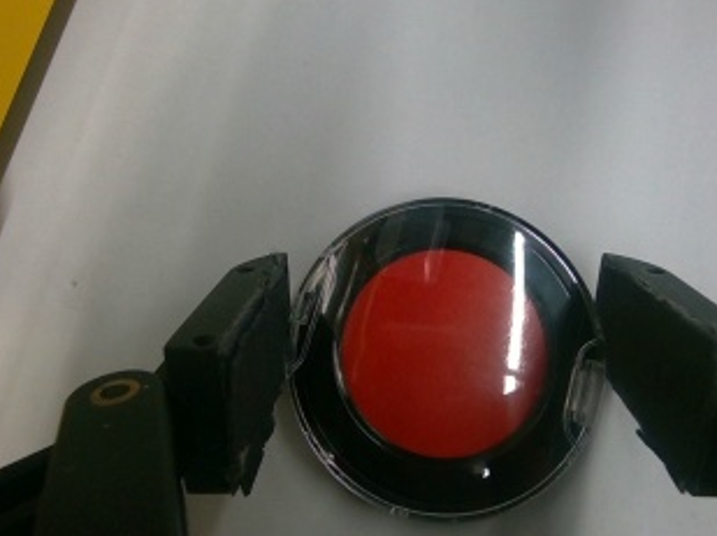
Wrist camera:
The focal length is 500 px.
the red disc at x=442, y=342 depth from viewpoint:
9.6 centimetres
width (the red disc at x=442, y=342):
3.5 centimetres
